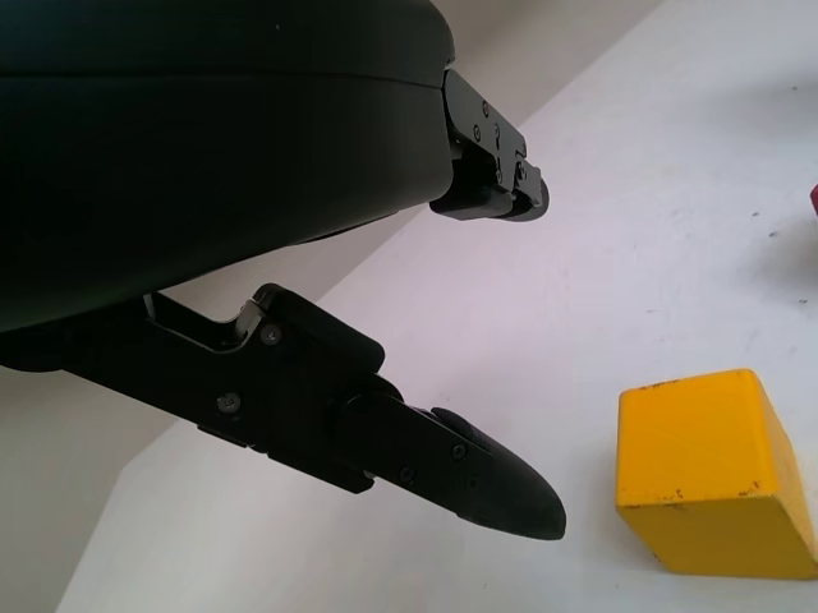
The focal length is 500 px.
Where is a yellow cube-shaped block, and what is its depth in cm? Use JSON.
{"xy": [708, 482], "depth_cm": 15.1}
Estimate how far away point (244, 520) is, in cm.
38.9
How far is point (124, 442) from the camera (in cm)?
66.1
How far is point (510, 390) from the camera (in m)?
0.30
